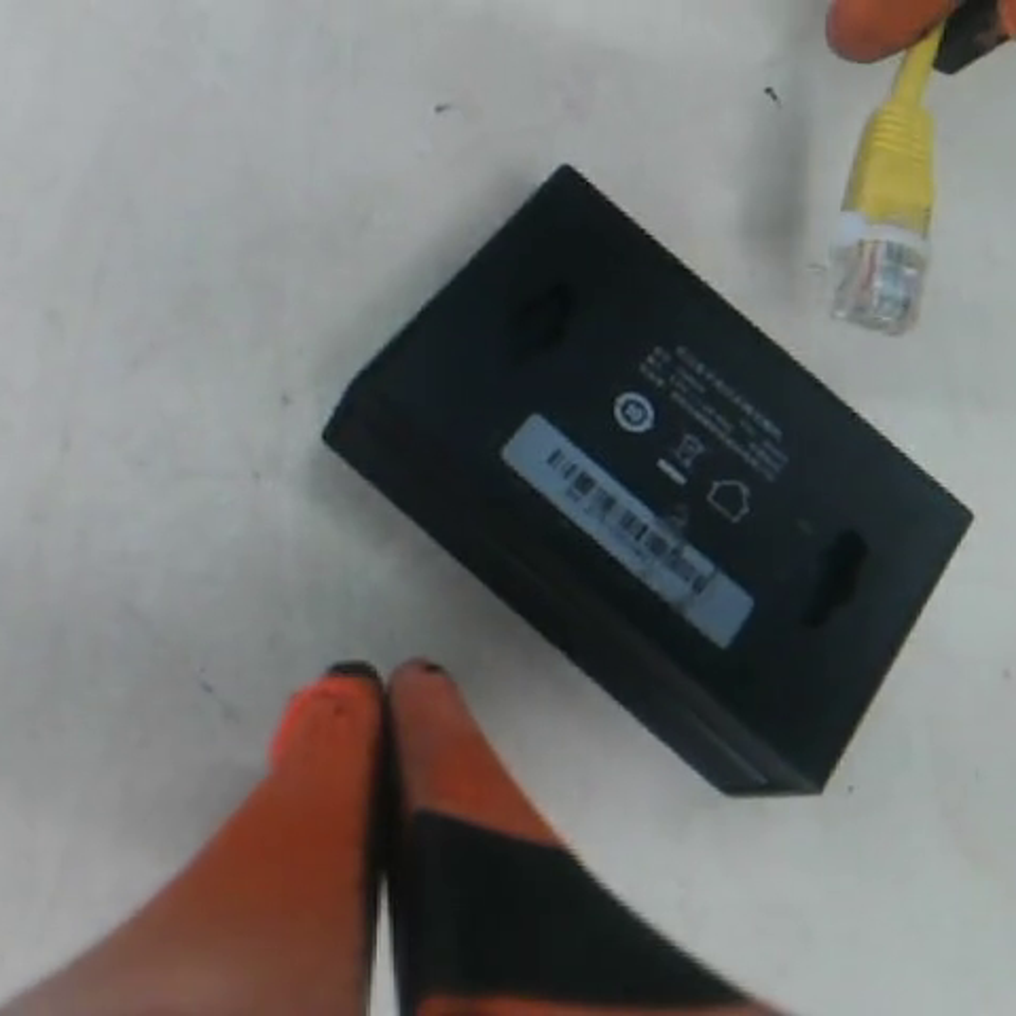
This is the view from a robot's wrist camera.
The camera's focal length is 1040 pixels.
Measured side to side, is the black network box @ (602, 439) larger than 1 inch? yes
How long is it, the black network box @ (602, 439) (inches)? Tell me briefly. The longest visible dimension of the black network box @ (602, 439) is 3.0 inches.
